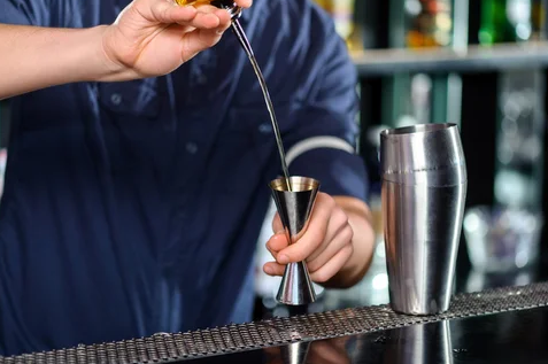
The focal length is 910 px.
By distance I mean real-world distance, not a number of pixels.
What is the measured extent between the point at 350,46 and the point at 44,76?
1.55 m

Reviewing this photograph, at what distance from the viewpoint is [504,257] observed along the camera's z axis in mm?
3009

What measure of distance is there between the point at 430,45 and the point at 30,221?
1.54 metres

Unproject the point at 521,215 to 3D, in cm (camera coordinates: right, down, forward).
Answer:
(85, 11, 311)

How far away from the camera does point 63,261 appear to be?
5.62ft

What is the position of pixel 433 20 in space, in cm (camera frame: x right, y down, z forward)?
(50, -50, 282)

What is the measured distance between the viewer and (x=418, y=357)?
0.99 meters

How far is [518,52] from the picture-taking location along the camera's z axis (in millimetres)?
2727

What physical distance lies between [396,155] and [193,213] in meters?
0.68

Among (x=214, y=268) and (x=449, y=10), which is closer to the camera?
(x=214, y=268)

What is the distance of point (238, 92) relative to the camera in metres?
1.73

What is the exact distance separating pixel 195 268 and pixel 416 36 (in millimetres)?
1373

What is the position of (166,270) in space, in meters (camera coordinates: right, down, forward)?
(-0.20, 0.17, 1.72)

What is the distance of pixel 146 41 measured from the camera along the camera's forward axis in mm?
1142

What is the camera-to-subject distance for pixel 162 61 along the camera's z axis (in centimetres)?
116

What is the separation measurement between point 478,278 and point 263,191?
4.44 ft

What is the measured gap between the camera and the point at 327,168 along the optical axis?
1559mm

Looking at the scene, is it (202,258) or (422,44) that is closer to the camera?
(202,258)

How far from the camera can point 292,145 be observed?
1.69 metres

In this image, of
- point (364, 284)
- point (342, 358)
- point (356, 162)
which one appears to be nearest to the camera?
point (342, 358)

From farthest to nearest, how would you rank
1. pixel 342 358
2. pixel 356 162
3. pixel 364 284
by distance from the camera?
pixel 364 284 > pixel 356 162 > pixel 342 358

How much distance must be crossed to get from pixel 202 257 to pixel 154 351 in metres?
0.72

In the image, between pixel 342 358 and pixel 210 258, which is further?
pixel 210 258
